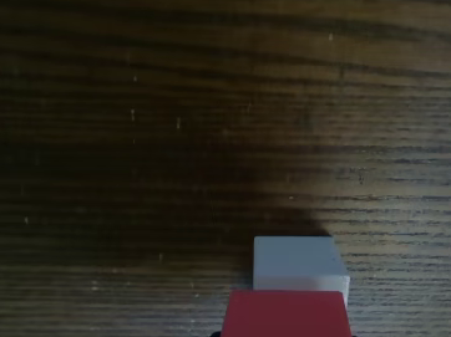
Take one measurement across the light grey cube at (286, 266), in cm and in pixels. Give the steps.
Actual size ≈ 2.5 cm
Endpoints: (253, 265), (346, 270)
Apparent size = √((346 − 253)² + (270 − 265)²) = 93 px
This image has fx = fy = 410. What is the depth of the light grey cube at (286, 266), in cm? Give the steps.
Depth = focal length × actual size / apparent size = 410 × 2.5 / 93 = 11.0 cm
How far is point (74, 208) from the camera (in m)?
0.124
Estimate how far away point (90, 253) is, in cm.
12.9
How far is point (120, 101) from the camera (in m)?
0.114
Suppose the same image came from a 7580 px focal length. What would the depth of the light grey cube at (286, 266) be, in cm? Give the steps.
Depth = focal length × actual size / apparent size = 7580 × 2.5 / 93 = 203.8 cm
